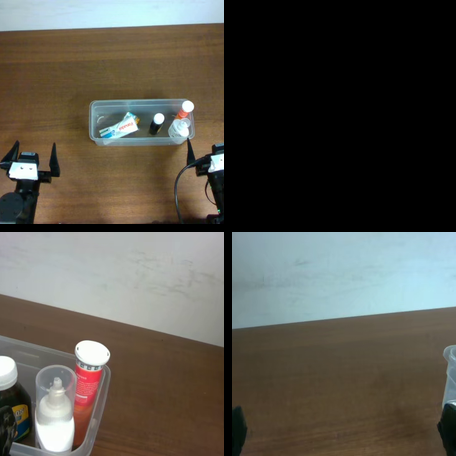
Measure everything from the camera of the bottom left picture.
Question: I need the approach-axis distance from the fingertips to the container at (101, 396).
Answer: 0.093 meters along the approach axis.

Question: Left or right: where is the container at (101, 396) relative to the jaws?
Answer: For the container at (101, 396), it's left.

